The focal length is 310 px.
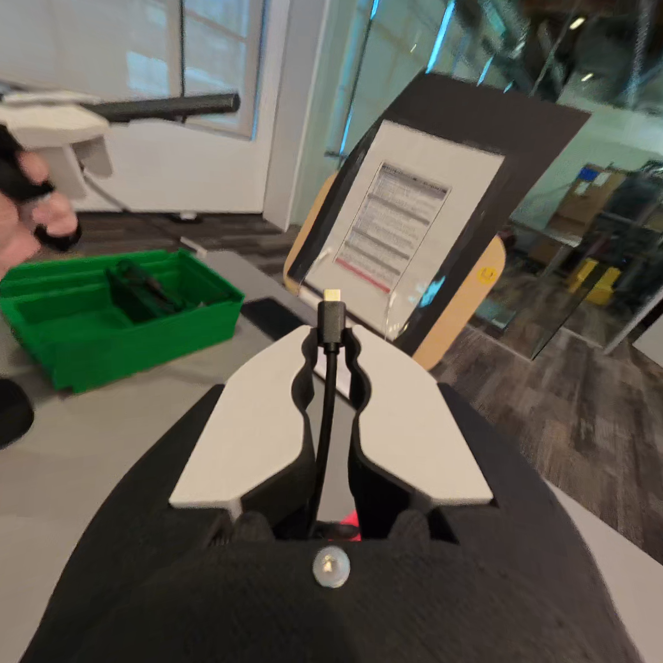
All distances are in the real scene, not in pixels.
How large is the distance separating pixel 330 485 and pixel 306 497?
1.298 feet

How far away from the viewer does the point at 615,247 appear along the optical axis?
4.309 m

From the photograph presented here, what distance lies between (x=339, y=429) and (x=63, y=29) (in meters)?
3.021

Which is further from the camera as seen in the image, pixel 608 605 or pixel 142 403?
pixel 142 403

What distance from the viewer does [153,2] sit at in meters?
2.300

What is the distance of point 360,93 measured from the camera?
13.381 feet

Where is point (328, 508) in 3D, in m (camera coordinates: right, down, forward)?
(-0.004, 0.235, 0.401)

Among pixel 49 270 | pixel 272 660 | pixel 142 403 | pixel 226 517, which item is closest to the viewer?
pixel 272 660

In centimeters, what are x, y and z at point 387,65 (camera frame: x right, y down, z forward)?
(71.2, -335.2, 417.2)

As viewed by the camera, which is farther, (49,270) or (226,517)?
(49,270)

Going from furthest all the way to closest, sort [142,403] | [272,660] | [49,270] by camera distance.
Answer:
1. [49,270]
2. [142,403]
3. [272,660]

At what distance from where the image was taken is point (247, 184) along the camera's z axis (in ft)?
11.391

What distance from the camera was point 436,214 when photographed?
465mm

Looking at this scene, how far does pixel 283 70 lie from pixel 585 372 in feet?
12.708

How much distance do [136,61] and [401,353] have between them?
3289mm

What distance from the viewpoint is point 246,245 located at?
2.967 metres

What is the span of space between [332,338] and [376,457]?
0.071 metres

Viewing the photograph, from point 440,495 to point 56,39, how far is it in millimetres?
3184

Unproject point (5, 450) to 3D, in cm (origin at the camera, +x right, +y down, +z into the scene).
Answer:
(-37.5, 14.0, 36.0)

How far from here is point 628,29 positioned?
12.999 feet

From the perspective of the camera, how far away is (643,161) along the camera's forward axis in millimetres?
4350

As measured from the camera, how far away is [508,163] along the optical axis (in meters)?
0.412

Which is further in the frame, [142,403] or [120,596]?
[142,403]
